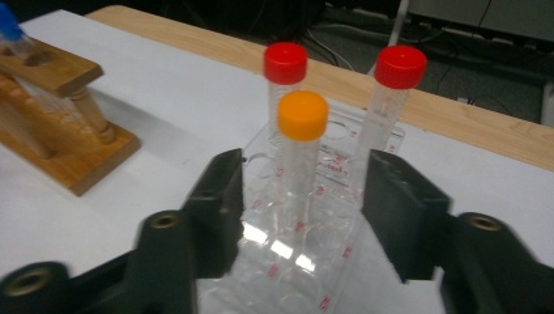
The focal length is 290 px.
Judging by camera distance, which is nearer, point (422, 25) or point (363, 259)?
point (363, 259)

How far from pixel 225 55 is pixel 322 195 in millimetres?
334

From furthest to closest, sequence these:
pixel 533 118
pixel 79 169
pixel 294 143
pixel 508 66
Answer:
pixel 508 66 > pixel 533 118 > pixel 79 169 > pixel 294 143

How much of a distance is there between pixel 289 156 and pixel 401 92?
60 millimetres

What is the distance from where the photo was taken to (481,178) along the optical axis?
240 millimetres

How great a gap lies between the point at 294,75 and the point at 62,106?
9.92 inches

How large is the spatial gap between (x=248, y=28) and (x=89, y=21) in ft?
3.731

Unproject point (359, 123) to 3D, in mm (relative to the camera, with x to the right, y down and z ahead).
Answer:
(52, -21, 179)

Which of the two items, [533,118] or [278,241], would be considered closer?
[278,241]

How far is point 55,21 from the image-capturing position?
455 millimetres

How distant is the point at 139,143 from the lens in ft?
0.861

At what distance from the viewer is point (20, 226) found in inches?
8.37

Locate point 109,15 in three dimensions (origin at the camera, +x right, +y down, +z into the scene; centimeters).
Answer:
(-31.0, -26.2, 52.1)

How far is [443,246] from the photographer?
2.69 inches

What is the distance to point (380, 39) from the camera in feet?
5.616

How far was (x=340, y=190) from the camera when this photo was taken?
0.489 feet

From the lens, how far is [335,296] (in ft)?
0.374

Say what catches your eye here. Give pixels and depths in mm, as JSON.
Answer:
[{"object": "orange-capped tube", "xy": [301, 162], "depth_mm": 129}]
